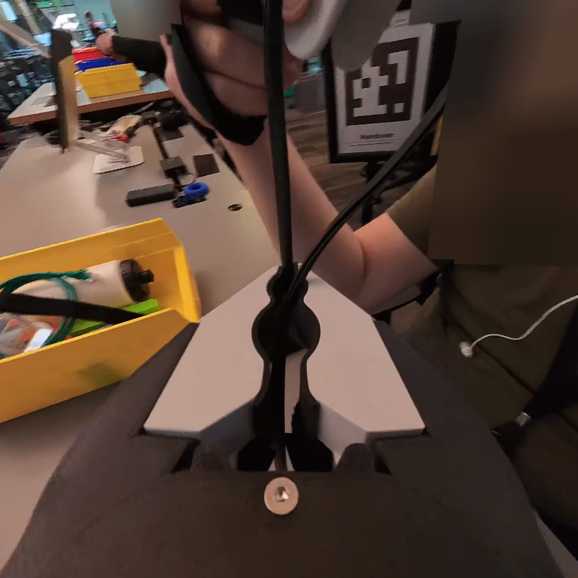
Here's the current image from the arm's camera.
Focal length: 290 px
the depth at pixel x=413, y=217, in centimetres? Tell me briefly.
Along the camera's viewing axis, pixel x=413, y=217 is 33 cm out.
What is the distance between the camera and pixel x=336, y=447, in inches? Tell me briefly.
From the lens, pixel x=336, y=447 is about 3 in away.
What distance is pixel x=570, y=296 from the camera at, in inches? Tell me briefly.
The estimated depth of pixel x=570, y=296 from the camera is 11 in.
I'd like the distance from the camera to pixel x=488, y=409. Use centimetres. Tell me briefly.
Relative to the camera, pixel x=488, y=409 sits at a depth of 32 cm.
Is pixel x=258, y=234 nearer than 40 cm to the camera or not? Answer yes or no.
No
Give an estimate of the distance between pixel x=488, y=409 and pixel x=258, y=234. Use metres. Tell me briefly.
The distance of pixel x=488, y=409 from pixel x=258, y=234 is about 0.46 m.
